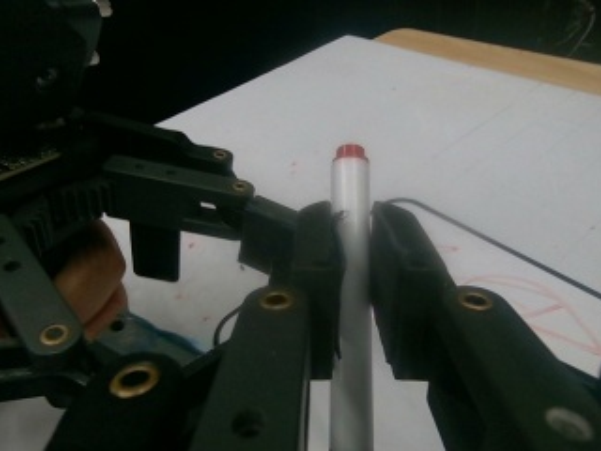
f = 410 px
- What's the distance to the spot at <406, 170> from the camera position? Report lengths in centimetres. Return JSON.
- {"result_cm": 30.9}
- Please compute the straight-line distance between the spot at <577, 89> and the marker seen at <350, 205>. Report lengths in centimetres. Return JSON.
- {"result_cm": 39.6}
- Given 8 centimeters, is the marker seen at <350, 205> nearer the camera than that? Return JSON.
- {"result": false}
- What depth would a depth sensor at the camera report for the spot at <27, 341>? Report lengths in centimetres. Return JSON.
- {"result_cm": 8.3}
